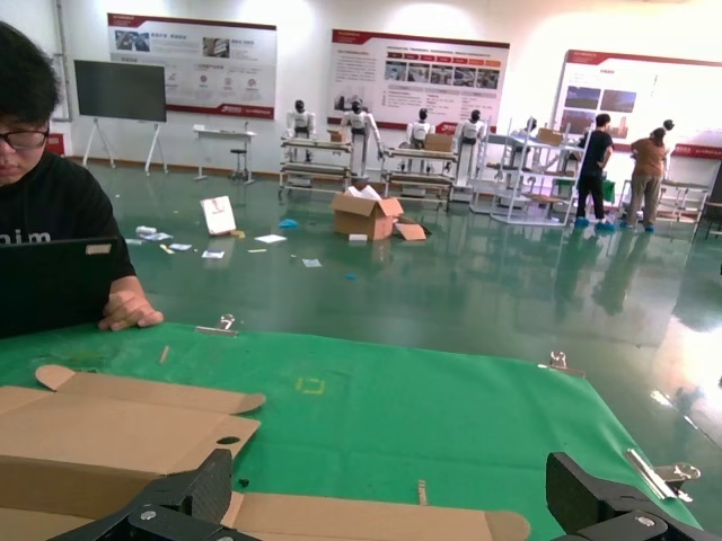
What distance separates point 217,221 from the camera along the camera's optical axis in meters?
4.123

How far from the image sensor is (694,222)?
5649 millimetres

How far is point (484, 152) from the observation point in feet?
18.000

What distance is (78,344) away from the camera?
2.262 feet

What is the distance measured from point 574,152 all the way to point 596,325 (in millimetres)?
2860

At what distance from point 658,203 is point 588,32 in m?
2.180

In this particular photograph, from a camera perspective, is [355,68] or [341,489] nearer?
[341,489]

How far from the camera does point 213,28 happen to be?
5880 mm

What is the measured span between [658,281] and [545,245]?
1115mm

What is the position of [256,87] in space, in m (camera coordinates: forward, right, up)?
(6.058, -1.470, 2.566)

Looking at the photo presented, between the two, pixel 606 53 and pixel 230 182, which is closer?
pixel 606 53

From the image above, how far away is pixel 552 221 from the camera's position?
554.3 cm

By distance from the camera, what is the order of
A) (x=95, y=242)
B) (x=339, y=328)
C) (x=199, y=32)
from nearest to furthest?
(x=95, y=242) < (x=339, y=328) < (x=199, y=32)

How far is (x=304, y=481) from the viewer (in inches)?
18.23

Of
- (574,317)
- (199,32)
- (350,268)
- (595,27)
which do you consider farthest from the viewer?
(199,32)

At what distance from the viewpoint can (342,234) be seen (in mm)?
4688

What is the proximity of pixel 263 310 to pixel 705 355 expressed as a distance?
265.7cm

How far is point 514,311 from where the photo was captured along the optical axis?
301.2 cm

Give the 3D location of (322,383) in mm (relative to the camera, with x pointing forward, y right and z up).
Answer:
(645, -60, -161)

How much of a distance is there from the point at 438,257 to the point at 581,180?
2.297 meters

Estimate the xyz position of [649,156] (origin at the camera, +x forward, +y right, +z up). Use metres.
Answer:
(4.837, 3.160, 1.300)

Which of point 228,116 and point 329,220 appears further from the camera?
point 228,116

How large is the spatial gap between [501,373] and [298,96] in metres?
5.944
